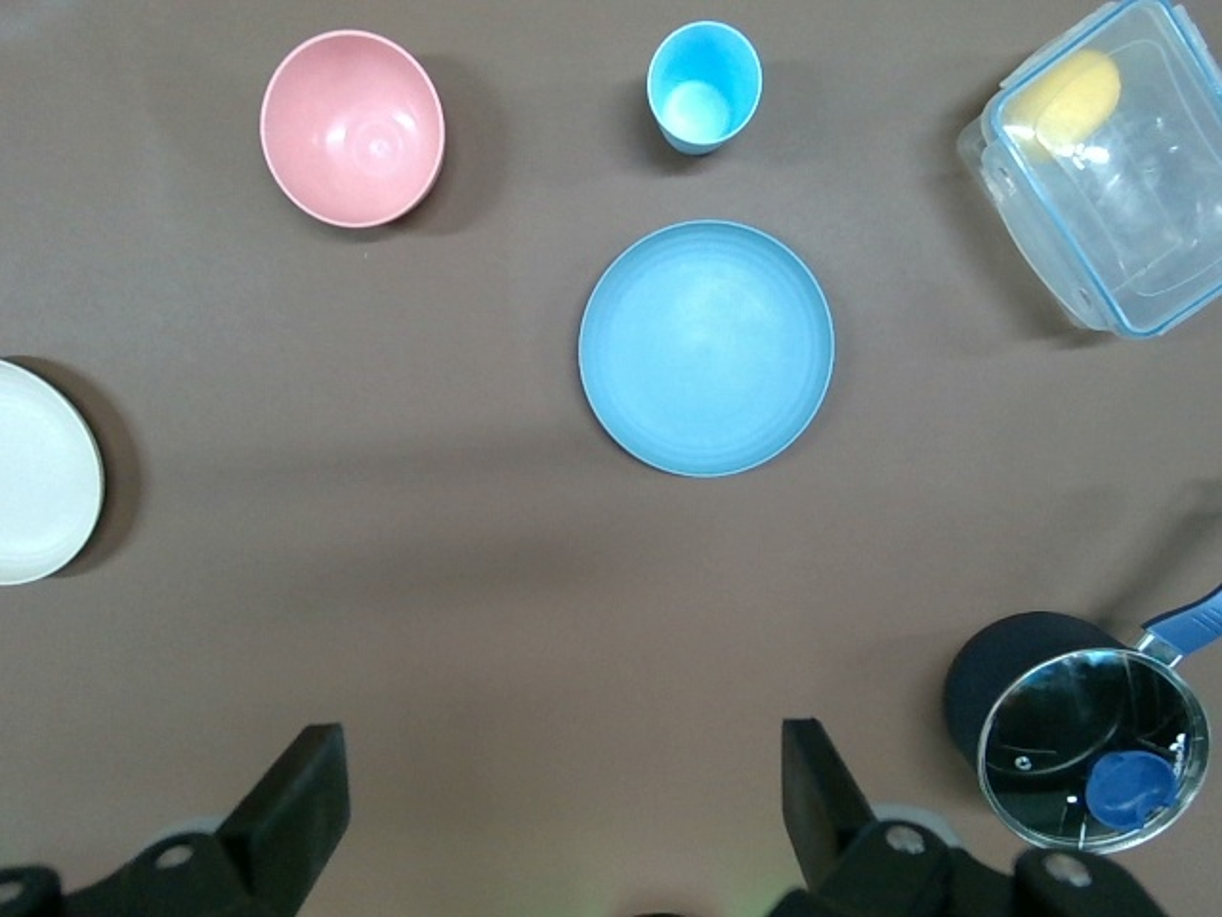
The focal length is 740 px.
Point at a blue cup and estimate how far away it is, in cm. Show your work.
Location: (707, 75)
Edge pixels: (656, 118), (754, 48)
Span in pixels = sqrt((754 - 656)^2 + (118 - 48)^2) = 120 px
Actual span: about 8.5 cm
Depth = focal length * actual span / span in pixels = 740 * 8.5 / 120 = 52.4 cm
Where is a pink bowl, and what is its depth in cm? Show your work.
Location: (350, 123)
Edge pixels: (260, 128), (443, 128)
Span in pixels = 443 - 260 = 183 px
Actual span: about 13.3 cm
Depth = focal length * actual span / span in pixels = 740 * 13.3 / 183 = 53.8 cm
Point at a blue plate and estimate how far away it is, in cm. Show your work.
Location: (707, 344)
Edge pixels: (579, 348), (833, 348)
Span in pixels = 833 - 579 = 254 px
Actual span: about 20.1 cm
Depth = focal length * actual span / span in pixels = 740 * 20.1 / 254 = 58.6 cm
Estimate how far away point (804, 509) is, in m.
0.616
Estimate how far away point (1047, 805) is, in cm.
56.2
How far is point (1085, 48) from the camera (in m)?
0.482
